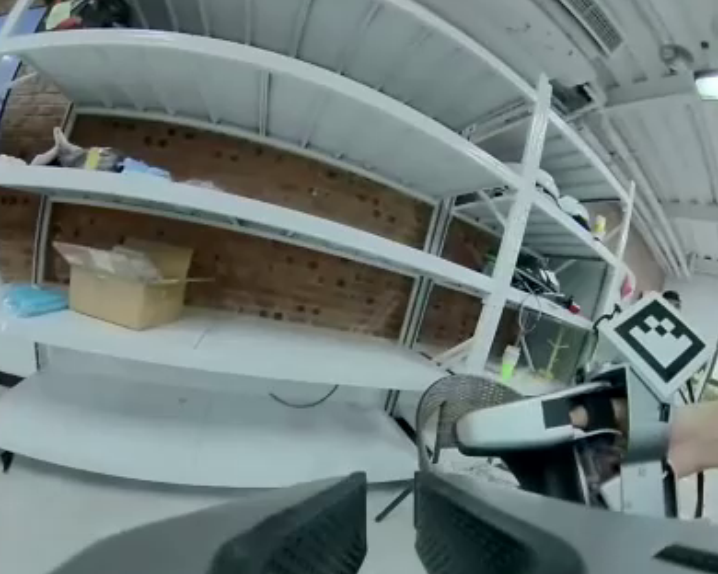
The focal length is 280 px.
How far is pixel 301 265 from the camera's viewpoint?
141.8cm

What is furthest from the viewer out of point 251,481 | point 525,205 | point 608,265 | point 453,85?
point 608,265

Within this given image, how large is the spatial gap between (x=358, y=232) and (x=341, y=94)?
409 millimetres

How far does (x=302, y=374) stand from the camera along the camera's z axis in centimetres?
81.5

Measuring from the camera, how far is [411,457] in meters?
1.087

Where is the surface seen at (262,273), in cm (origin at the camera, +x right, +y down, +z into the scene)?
(-47.7, -7.6, 136.3)

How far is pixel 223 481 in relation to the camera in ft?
2.442

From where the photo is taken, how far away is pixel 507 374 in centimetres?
122.0

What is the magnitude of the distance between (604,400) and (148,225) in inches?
62.26

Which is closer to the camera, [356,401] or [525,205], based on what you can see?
[525,205]

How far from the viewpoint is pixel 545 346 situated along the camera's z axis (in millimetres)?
1701

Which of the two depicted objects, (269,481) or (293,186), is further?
(293,186)

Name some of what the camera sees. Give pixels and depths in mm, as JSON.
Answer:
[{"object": "cardboard box", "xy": [129, 282], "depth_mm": 697}]

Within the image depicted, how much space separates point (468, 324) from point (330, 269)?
1.022 metres

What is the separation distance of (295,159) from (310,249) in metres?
0.453

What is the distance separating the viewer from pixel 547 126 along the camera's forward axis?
1.101 metres

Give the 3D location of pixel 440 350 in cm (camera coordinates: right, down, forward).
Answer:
(50.7, 38.7, 163.2)

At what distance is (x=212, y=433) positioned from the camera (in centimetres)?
94.8
